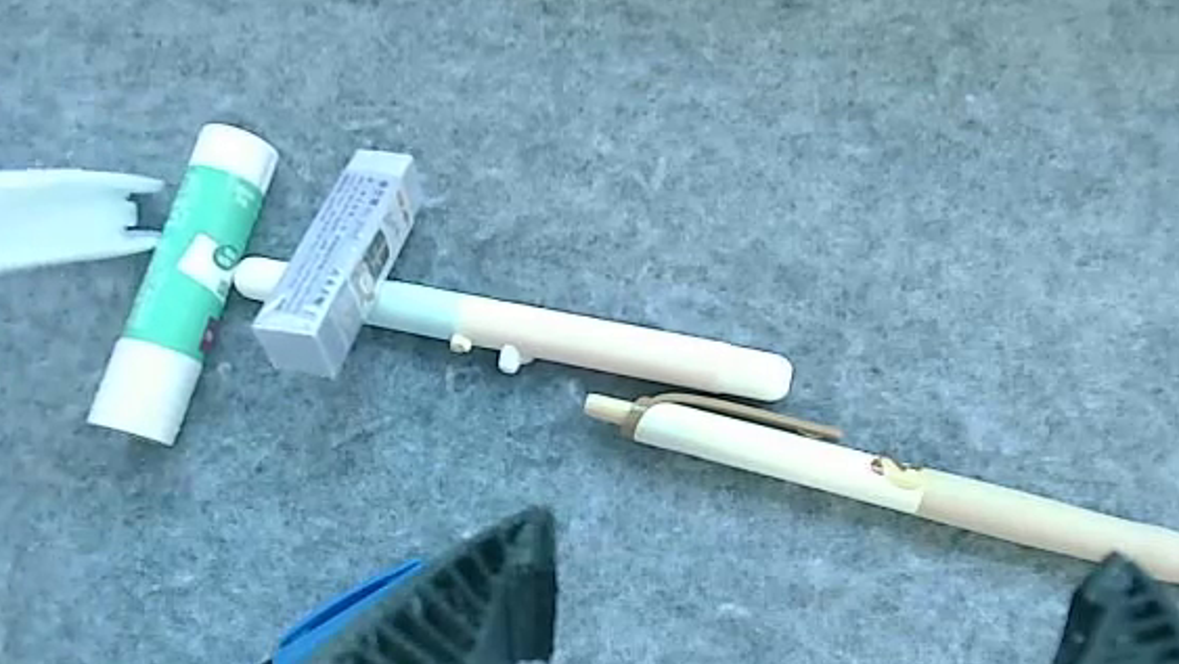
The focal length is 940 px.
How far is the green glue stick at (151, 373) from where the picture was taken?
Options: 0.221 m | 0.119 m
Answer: 0.221 m
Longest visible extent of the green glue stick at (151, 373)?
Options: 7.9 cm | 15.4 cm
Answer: 7.9 cm
